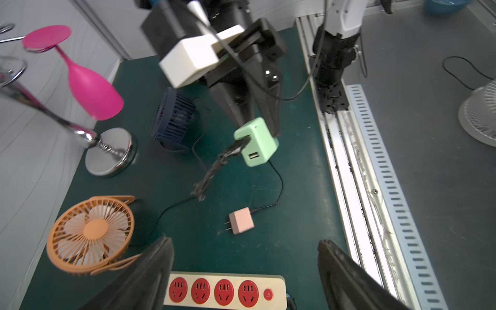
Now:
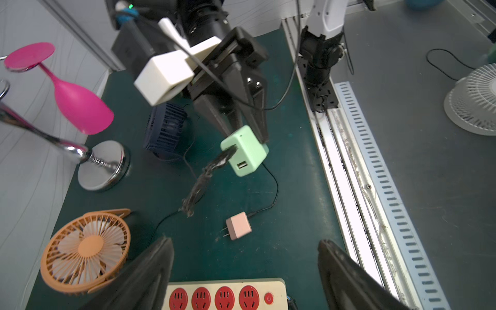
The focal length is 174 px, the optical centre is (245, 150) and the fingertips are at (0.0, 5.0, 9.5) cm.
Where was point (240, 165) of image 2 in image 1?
[251, 155]
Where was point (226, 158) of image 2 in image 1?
[240, 147]
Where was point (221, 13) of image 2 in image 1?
[244, 1]
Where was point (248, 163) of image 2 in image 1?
[260, 154]
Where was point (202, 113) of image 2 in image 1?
[217, 101]
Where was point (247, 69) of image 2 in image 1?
[267, 61]
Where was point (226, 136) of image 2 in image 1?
[239, 127]
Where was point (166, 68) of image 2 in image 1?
[194, 52]
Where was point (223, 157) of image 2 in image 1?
[238, 146]
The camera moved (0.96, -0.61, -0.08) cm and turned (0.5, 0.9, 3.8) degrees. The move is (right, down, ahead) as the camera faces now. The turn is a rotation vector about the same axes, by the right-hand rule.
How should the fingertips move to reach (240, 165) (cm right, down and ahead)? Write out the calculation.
In image 1: (251, 155)
Lens distortion: small
Without the rotation = (251, 155) rotated by (-0.5, -0.9, -3.8) degrees = (249, 156)
Disparity in x = 249 - 240 = 9 px, too small to triangulate
Estimated depth ≈ 17.2 cm
Right of the camera = (x - centre x) * depth / focal length = (240 - 245) * 17.2 / 174 = -0.5 cm
Down from the camera = (y - centre y) * depth / focal length = (165 - 150) * 17.2 / 174 = 1.5 cm
Offset = (right, down, depth) - fingertips = (-0.5, 1.5, 17.2) - (0.0, 5.0, 9.5) = (-0.5, -3.5, 7.7) cm
If I closed now, would that point be between the fingertips? no
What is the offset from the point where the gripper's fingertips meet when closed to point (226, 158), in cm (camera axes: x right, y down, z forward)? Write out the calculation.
In image 1: (240, 147)
Lens distortion: small
Without the rotation = (240, 147) rotated by (-0.5, -0.9, -3.8) degrees = (237, 149)
Disparity in x = 237 - 226 = 11 px
Pixels from centre = 237 - 245 = -8 px
Depth = (focal length * move right - pixels from centre * move ahead) / disparity = (174 * 0.96 - (-8) * (-0.08)) / 11 = (167.04 - 0.64) / 11 = 166.4 / 11 = 15.1 cm
Right of the camera = (x - centre x) * depth / focal length = (226 - 245) * 15.1 / 174 = -1.6 cm
Down from the camera = (y - centre y) * depth / focal length = (158 - 150) * 15.1 / 174 = 0.7 cm
Offset = (right, down, depth) - fingertips = (-1.6, 0.7, 15.1) - (0.0, 5.0, 9.5) = (-1.6, -4.3, 5.6) cm
If I closed now, would that point be between the fingertips? no
